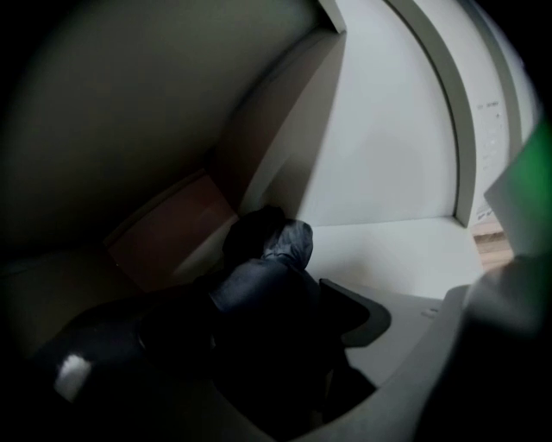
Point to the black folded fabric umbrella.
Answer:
(274, 249)

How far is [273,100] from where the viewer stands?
12.0 cm
